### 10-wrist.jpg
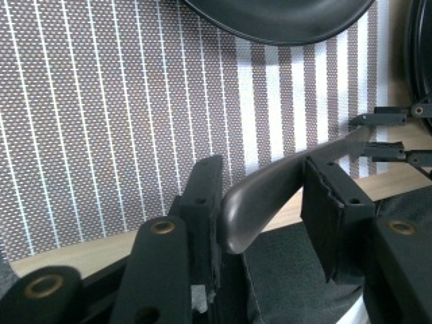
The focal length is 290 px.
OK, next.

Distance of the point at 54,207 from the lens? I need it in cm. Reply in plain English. Estimated at 17.8 cm.
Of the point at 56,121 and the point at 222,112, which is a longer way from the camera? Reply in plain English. The point at 222,112, I'd say.
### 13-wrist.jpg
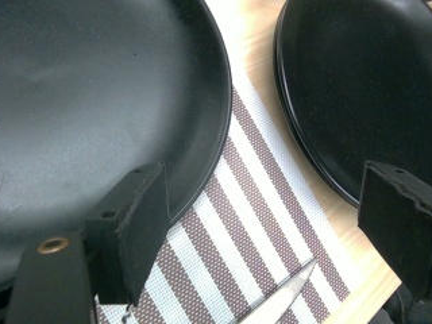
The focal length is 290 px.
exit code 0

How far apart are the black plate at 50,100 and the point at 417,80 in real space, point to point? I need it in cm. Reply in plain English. My estimate is 29.2 cm.
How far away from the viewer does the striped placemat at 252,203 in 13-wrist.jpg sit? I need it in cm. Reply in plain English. Roughly 19.3 cm.
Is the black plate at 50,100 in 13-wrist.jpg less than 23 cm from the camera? Yes
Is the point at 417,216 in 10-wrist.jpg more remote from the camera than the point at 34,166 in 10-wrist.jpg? Yes
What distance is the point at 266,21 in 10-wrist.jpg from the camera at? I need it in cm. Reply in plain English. About 18.7 cm.
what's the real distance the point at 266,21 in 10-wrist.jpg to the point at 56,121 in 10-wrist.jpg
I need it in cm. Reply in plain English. I'd say 14.1 cm.
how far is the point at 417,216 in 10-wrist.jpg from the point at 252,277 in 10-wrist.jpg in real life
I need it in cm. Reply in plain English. I get 28.4 cm.
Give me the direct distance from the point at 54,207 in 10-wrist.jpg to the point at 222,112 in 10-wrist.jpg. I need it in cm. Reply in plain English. Around 12.0 cm, point to point.
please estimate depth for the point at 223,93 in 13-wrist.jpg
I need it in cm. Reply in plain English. That's 17.3 cm.
